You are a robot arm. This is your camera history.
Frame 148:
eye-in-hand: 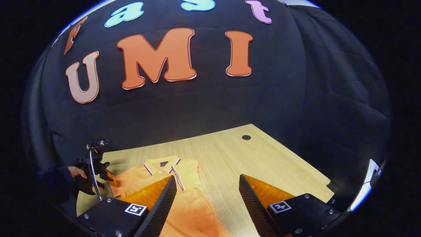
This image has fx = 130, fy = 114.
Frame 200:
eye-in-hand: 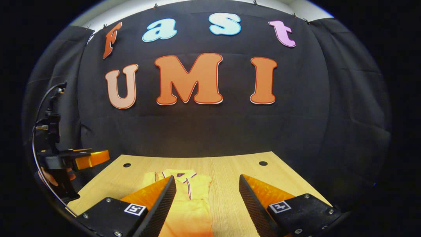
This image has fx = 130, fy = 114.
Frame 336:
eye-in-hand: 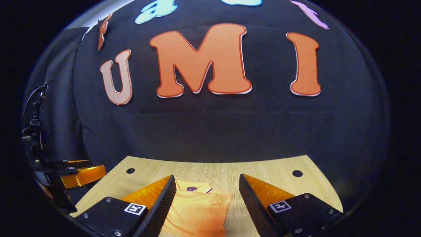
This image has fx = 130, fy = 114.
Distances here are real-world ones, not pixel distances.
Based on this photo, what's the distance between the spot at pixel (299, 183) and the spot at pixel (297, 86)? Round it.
approximately 42 cm
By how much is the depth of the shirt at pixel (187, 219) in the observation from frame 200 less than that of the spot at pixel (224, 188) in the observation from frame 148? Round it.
10 cm
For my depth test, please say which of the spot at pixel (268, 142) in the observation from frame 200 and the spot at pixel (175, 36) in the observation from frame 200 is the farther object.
the spot at pixel (268, 142) in the observation from frame 200
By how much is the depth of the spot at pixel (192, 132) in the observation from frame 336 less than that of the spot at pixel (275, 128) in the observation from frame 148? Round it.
32 cm
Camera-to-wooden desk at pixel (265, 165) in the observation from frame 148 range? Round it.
approximately 45 cm
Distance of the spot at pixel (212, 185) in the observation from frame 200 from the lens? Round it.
approximately 46 cm
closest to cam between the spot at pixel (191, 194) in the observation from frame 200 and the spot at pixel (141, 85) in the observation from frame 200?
the spot at pixel (191, 194) in the observation from frame 200
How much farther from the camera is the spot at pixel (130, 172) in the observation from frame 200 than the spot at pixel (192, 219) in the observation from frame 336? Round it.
25 cm
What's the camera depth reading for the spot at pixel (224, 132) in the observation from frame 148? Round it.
approximately 76 cm
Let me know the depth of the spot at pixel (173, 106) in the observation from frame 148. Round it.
approximately 59 cm
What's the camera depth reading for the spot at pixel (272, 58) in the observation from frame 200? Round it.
approximately 56 cm
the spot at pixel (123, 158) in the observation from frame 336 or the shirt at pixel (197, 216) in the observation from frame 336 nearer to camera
the shirt at pixel (197, 216) in the observation from frame 336
